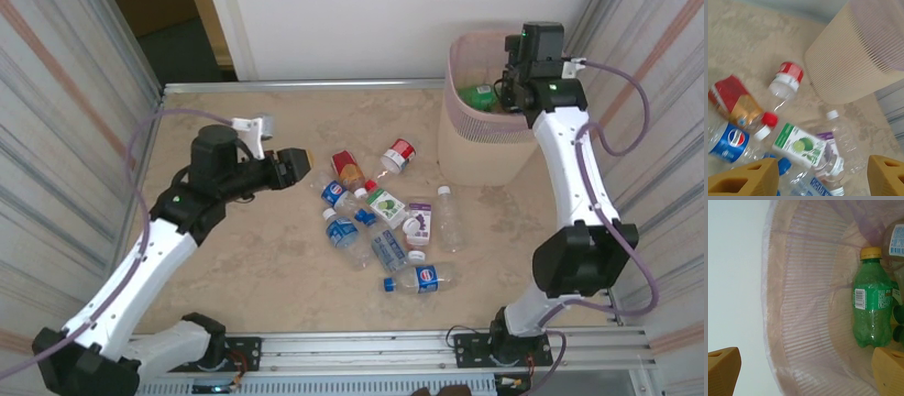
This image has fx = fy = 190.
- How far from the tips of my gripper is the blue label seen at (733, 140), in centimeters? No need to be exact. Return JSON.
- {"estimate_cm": 24}
